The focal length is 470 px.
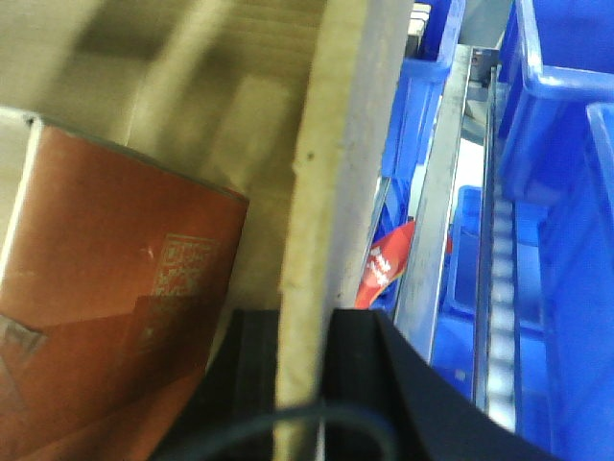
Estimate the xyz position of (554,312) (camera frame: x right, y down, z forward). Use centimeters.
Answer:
(23.4, 9.4, 45.0)

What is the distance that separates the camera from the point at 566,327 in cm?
41.8

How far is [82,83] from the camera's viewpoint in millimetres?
295

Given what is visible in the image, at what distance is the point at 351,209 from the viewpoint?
0.106 metres

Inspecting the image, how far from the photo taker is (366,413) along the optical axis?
7.9 centimetres

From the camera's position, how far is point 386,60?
0.126 metres

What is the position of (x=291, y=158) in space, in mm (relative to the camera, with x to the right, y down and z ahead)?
(-9, -32, 272)

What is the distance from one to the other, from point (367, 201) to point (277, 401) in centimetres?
9.7

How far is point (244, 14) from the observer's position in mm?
277

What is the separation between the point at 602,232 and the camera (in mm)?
367

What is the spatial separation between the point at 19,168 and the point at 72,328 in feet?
0.186

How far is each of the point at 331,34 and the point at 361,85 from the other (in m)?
0.014

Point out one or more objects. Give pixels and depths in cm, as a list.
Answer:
- red printed carton [106,259]: 16.6 cm
- steel rail [441,220]: 53.1 cm

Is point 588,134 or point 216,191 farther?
point 588,134

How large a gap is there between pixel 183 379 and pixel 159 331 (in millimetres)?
47

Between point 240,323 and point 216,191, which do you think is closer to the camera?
point 240,323

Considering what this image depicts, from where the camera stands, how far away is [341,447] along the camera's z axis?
7.8 centimetres
